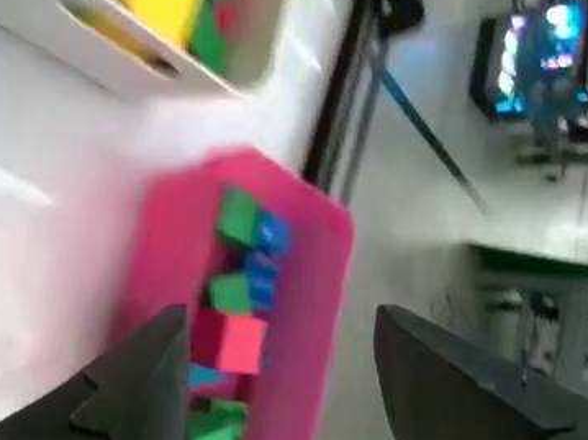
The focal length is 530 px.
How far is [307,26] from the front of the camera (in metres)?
0.429

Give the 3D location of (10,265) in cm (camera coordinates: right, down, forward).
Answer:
(-13.7, 2.2, 24.0)

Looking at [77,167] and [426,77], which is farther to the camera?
[426,77]

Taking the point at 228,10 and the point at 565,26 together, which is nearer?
the point at 228,10

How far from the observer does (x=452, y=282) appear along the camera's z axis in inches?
113.32

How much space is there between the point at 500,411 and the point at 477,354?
0.016 metres

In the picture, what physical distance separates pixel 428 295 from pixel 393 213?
53.2 cm

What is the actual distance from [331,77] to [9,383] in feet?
1.115

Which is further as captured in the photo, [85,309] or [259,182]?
[259,182]

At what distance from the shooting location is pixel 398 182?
2.384 meters

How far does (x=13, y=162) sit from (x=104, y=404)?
0.713 feet

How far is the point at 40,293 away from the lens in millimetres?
252

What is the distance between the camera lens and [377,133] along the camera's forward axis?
223.2 centimetres

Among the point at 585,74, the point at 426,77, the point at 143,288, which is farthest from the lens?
the point at 585,74

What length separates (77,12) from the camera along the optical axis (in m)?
0.221

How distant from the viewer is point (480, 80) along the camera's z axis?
304.4 cm

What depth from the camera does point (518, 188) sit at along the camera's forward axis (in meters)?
3.669

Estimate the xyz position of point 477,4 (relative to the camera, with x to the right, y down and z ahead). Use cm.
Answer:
(97.8, -116.9, 307.2)

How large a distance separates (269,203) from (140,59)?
0.130 metres

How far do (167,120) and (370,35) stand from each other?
0.779ft

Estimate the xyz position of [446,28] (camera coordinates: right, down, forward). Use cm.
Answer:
(73.2, -93.6, 275.3)

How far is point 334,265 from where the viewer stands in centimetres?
35.5

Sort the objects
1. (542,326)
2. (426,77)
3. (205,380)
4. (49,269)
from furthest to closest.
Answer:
(542,326)
(426,77)
(205,380)
(49,269)
